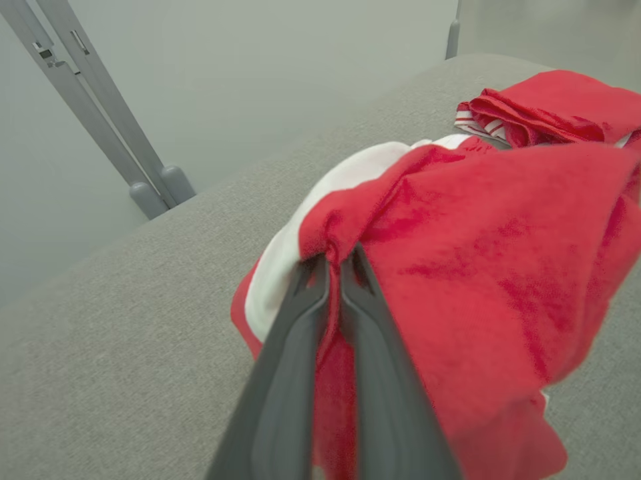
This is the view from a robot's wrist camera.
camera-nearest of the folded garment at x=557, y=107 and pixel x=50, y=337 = pixel x=50, y=337
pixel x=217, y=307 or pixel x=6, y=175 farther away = pixel x=6, y=175
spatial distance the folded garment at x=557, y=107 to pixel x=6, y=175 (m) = 0.773
